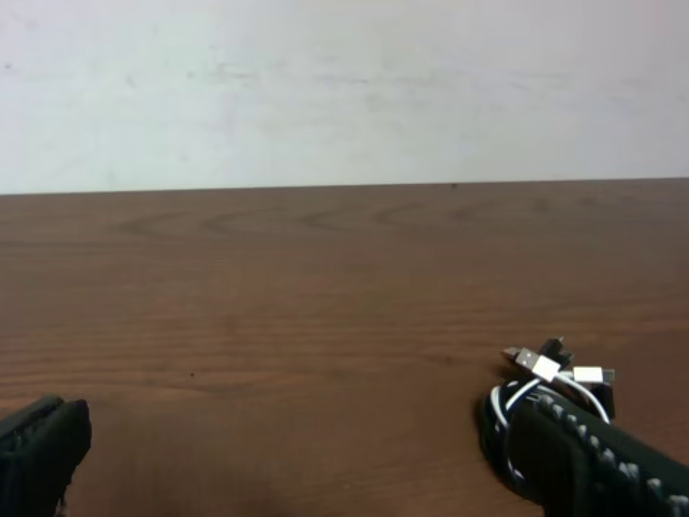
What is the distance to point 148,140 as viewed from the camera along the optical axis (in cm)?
52.4

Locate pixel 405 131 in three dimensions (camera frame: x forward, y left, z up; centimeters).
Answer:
(62.3, -7.8, 16.7)

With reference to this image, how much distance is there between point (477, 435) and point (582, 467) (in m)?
0.24

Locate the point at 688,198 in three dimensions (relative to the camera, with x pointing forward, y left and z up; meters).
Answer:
(0.747, -0.516, 0.090)

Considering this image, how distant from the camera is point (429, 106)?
0.62m

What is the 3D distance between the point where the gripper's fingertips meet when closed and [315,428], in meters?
0.21

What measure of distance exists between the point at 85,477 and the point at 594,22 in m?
0.74

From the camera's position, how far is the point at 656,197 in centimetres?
73.8

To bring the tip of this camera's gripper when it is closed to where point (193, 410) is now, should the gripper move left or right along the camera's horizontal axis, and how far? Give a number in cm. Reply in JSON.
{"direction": "left", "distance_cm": 8.8}

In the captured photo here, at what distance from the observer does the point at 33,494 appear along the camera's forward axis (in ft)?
0.26

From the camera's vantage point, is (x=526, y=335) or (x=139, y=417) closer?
(x=139, y=417)

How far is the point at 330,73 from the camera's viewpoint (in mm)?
554

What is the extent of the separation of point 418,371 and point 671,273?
35.7 cm

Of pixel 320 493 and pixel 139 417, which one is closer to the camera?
pixel 320 493

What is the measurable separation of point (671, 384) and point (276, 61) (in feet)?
1.58

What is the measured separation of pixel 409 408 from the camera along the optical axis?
31.8 cm

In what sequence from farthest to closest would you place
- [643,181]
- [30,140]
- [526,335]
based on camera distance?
[643,181]
[30,140]
[526,335]

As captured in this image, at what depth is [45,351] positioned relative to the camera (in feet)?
1.03

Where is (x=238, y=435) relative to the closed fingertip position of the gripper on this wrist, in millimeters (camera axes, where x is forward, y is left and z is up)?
(185, 55, -74)

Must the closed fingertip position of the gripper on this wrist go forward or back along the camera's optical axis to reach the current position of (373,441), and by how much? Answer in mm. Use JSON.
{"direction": "forward", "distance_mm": 197}

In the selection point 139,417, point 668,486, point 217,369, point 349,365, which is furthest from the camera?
point 349,365

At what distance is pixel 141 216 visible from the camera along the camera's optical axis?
1.636 feet

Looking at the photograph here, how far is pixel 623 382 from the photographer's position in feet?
1.22

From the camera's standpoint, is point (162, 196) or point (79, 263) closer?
point (79, 263)

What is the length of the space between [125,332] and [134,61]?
0.31m

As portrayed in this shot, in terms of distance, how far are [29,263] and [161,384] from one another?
20.5 cm

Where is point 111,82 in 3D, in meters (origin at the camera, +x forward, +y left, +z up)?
(0.483, 0.253, 0.191)
